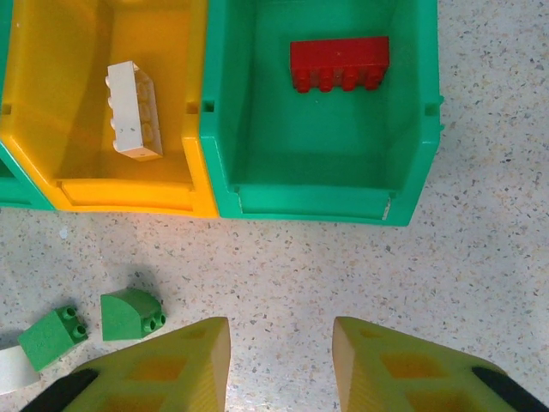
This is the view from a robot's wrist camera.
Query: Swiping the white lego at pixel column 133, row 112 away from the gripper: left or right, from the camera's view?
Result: left
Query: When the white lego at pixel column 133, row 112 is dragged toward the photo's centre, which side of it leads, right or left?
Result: right
